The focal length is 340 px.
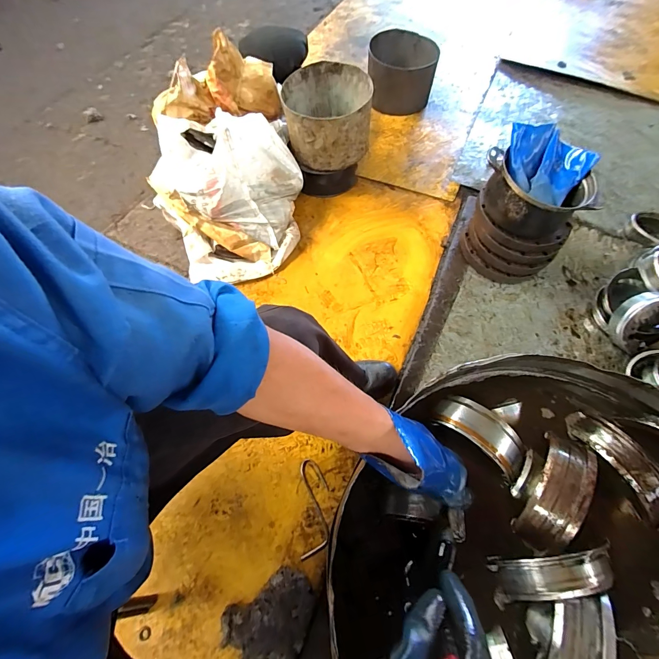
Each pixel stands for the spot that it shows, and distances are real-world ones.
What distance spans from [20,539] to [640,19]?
9.495ft

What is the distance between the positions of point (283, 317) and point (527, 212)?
716 millimetres

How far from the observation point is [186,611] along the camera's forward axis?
70.6 cm

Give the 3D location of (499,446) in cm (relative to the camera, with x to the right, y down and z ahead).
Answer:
(23.1, 16.0, 45.9)

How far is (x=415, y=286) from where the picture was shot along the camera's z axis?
1.056 meters

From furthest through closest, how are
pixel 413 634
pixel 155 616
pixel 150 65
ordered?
pixel 150 65 > pixel 155 616 > pixel 413 634

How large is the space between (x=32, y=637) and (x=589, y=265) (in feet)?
4.412

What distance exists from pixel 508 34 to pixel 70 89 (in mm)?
2164

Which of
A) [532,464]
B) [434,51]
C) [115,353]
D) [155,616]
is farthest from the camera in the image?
[434,51]

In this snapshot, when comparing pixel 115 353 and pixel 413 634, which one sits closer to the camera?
pixel 115 353

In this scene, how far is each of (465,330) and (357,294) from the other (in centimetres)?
33.7

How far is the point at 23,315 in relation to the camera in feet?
0.549

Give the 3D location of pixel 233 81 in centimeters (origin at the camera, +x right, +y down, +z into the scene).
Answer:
(-30.6, -79.5, 107.9)

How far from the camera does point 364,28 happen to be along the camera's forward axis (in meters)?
1.832

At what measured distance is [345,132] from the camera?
1038 mm

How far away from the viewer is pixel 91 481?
22.5cm

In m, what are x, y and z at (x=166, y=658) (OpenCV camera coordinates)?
(-0.323, 0.654, 0.669)

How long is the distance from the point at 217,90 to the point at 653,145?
1623mm

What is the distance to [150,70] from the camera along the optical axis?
1706mm

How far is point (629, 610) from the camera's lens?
397mm

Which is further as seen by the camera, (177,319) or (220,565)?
(220,565)

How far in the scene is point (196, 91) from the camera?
1.097 m

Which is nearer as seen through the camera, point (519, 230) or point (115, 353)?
point (115, 353)
